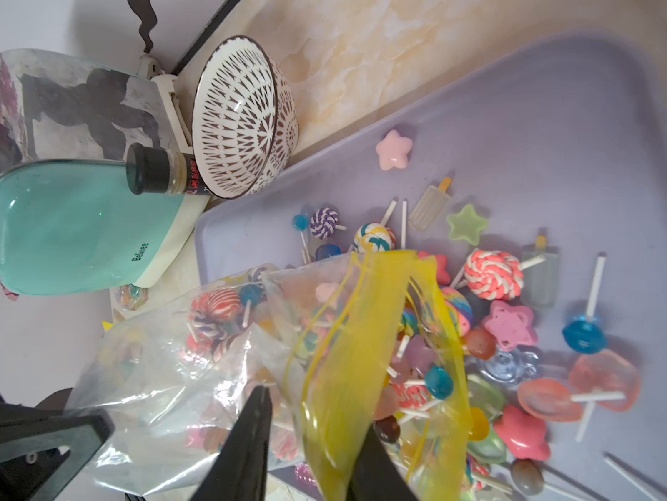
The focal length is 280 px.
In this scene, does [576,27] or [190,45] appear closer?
[576,27]

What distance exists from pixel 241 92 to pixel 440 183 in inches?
7.72

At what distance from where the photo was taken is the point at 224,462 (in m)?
0.062

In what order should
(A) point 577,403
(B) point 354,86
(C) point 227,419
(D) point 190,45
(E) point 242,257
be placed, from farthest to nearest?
(D) point 190,45
(E) point 242,257
(B) point 354,86
(A) point 577,403
(C) point 227,419

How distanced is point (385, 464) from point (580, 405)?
14.7cm

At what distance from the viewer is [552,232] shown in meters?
0.158

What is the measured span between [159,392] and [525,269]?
0.203 m

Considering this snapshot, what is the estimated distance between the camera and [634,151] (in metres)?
0.141

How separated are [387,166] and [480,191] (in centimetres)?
6.0

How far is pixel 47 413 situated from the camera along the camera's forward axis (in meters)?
0.140

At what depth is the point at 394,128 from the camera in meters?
0.201

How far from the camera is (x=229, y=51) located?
219mm

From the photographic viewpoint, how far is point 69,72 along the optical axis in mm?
263

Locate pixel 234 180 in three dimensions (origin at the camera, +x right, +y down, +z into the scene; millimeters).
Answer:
(-95, -62, 257)

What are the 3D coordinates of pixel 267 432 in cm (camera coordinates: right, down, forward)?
(-2.0, 5.1, 8.5)

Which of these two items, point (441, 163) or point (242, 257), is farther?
point (242, 257)

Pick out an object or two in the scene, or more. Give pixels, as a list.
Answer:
- yellow zip band (356,347)

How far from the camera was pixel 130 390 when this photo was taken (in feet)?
0.456
